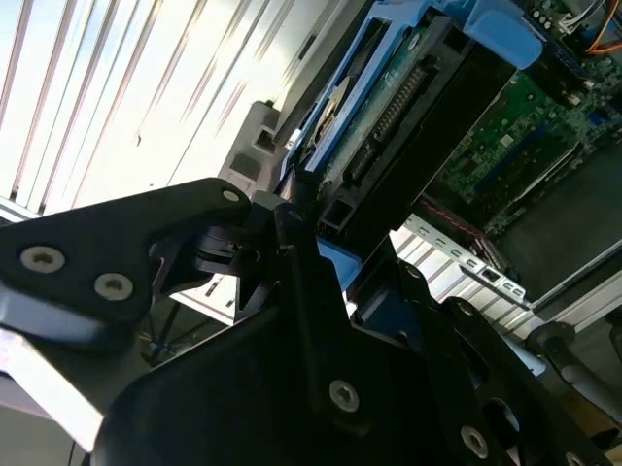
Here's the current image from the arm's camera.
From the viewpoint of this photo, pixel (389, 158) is 11.8 cm away.
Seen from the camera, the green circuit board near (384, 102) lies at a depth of 11.8 cm.
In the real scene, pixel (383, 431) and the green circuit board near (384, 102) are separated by 9.1 cm, point to point.
